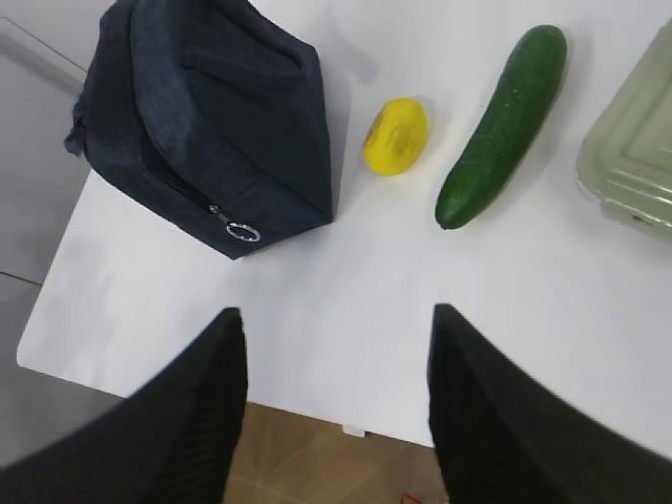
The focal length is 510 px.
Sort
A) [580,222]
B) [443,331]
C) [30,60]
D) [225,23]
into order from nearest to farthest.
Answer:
[443,331], [580,222], [225,23], [30,60]

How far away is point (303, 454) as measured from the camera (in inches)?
47.52

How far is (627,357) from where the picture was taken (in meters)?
0.297

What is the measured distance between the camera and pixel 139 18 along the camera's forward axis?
1.265 feet

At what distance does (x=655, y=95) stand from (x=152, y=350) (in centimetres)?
49.2

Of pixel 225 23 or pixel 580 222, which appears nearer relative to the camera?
pixel 580 222

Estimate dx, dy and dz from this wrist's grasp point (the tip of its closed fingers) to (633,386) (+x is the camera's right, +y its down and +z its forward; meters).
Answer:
(0.166, 0.061, 0.169)

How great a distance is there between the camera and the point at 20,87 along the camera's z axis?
1.061 m

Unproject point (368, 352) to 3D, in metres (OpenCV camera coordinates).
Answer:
(0.023, 0.092, 0.395)

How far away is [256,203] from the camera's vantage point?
42.3 cm

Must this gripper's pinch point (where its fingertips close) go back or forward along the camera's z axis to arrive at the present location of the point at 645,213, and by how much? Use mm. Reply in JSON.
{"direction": "forward", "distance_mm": 149}

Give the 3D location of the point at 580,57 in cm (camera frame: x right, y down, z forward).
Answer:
(18.2, -13.2, 39.1)

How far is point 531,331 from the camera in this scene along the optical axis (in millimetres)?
332

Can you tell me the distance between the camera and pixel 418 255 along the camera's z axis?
0.402 m

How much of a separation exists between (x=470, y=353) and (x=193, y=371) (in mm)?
49

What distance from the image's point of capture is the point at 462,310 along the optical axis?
0.365 meters

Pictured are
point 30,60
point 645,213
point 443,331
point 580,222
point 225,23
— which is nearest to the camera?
point 443,331

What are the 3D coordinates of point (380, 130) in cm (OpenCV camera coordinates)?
(3.5, -8.3, 42.0)

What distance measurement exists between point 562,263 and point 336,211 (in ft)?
0.664

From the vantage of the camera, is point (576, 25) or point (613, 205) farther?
point (576, 25)

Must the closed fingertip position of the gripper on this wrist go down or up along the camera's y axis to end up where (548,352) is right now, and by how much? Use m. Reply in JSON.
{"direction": "down", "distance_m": 0.049}

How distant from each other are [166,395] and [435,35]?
475 millimetres

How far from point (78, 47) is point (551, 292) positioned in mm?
1063

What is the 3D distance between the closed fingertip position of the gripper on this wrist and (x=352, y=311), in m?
0.300

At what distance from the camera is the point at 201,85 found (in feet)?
1.166

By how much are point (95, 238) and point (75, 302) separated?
90mm

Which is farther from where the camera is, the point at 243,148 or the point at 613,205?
the point at 243,148
